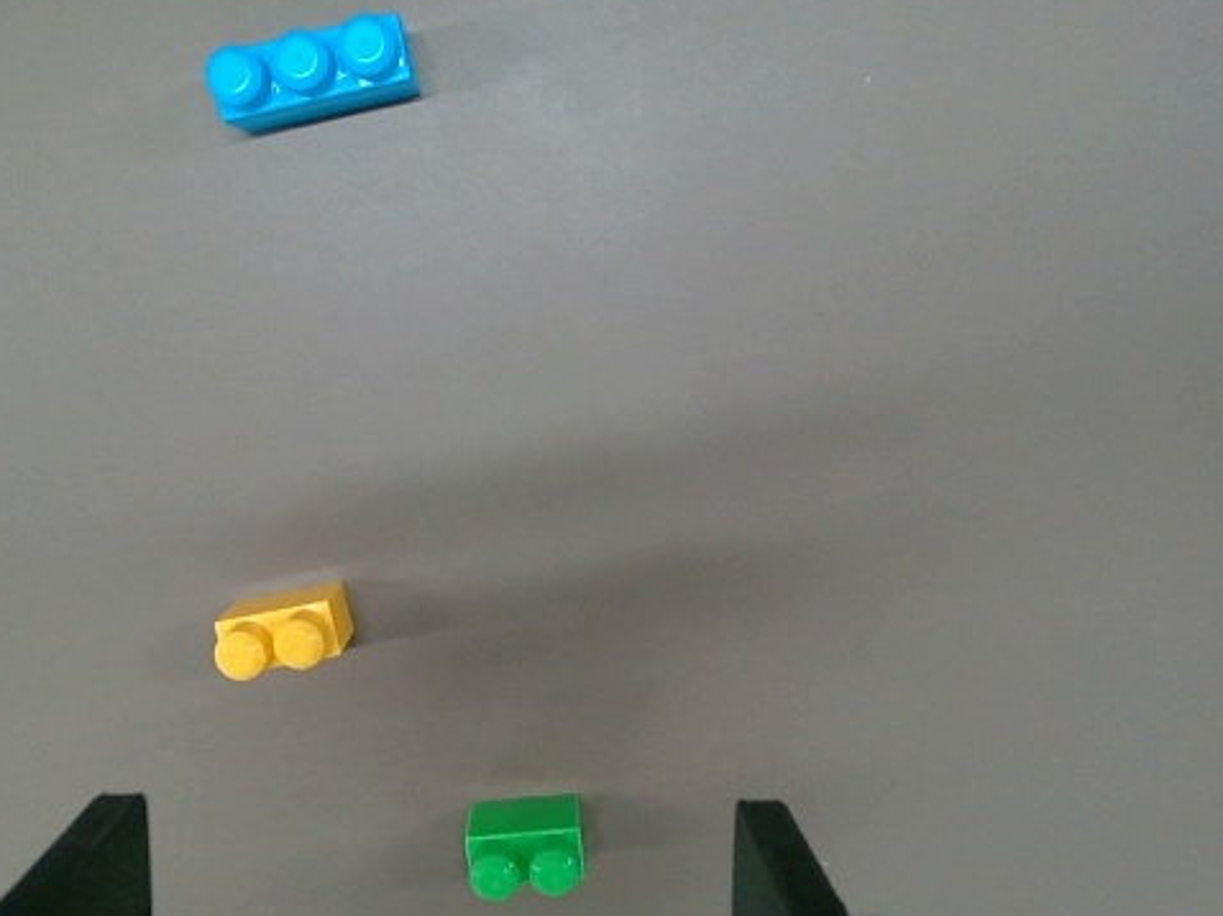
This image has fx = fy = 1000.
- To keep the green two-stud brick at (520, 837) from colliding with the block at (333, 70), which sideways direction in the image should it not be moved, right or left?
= left
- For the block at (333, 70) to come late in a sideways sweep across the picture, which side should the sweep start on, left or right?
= right
